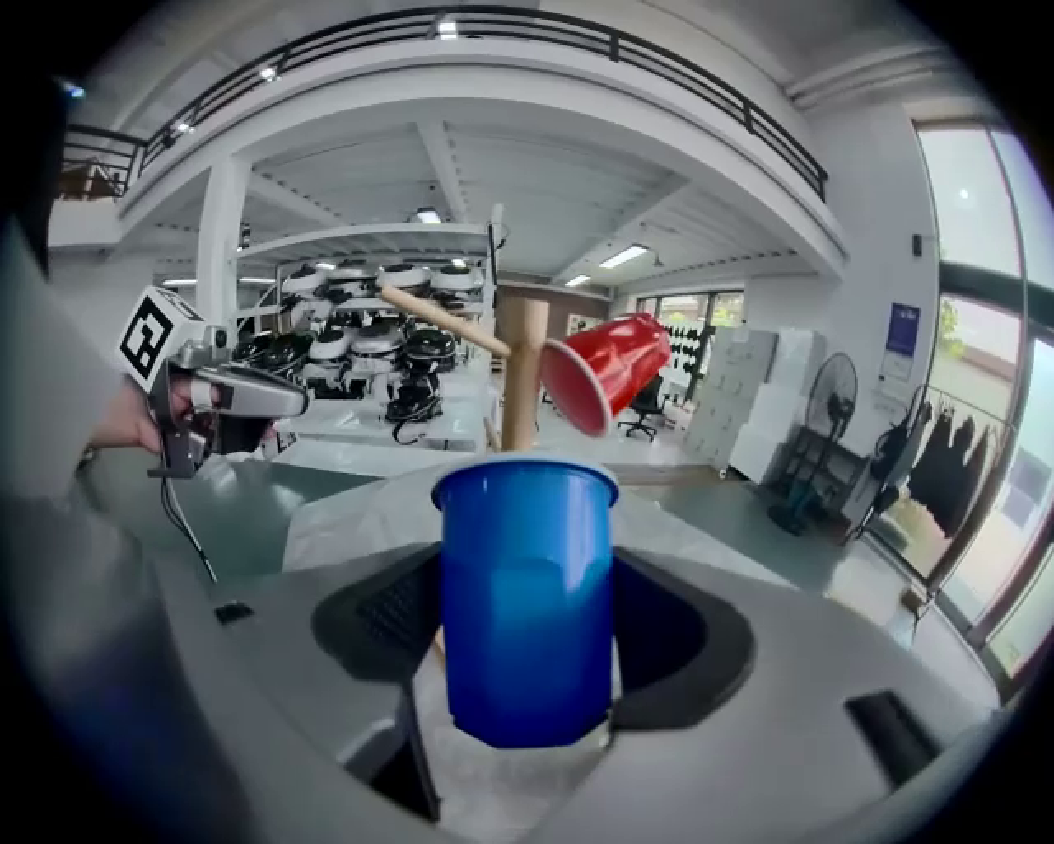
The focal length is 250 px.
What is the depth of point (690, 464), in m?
2.766
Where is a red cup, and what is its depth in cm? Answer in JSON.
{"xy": [605, 371], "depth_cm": 12.9}
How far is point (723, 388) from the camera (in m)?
2.662
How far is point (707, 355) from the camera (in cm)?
371.4
